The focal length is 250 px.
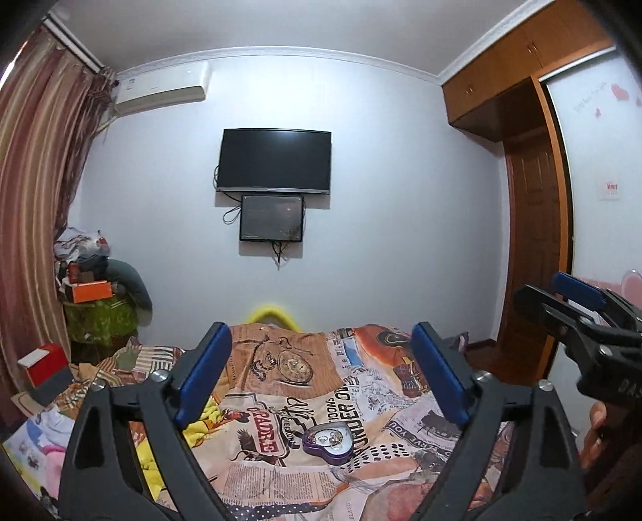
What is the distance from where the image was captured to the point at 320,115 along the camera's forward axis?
155.8cm

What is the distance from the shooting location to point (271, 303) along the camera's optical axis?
1599 mm

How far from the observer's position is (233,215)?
1520 mm

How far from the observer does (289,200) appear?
149.6 centimetres

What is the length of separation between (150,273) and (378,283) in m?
1.64

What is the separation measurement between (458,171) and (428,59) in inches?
40.79

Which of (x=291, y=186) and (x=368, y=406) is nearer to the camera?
(x=368, y=406)

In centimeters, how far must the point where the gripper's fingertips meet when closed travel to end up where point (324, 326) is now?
160.2

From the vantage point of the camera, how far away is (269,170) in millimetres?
1463

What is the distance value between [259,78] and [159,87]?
0.78 meters

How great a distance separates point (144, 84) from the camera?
1.17 m

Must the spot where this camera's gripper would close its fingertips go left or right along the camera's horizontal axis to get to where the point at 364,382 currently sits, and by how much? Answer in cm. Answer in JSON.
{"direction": "right", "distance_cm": 12.1}

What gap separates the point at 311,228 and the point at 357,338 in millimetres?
843

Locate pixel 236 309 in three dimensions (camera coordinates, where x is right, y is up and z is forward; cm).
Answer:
(-57.1, -34.4, 156.3)

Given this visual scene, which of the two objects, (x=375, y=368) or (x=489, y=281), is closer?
(x=375, y=368)

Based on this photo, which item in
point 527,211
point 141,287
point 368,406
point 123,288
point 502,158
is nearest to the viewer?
point 368,406

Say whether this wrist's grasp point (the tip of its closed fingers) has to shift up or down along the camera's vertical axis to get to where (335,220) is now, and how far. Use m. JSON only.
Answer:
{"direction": "up", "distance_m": 0.289}

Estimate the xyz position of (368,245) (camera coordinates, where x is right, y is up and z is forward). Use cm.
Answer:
(32.5, 8.6, 167.7)

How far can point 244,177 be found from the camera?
1.44m

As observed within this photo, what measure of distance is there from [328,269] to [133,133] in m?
1.88

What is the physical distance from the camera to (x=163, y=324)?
4.844 feet

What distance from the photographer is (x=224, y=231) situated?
151.7cm

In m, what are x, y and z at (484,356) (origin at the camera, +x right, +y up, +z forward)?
(1.470, -0.891, 1.743)

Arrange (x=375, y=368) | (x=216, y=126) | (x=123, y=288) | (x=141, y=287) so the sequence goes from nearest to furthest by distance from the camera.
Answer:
(x=375, y=368), (x=123, y=288), (x=141, y=287), (x=216, y=126)

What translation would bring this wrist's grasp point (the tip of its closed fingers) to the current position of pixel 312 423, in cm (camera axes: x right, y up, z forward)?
(-1.9, -32.4, 31.7)

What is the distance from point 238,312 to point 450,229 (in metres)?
1.72

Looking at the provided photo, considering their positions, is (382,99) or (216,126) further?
(382,99)
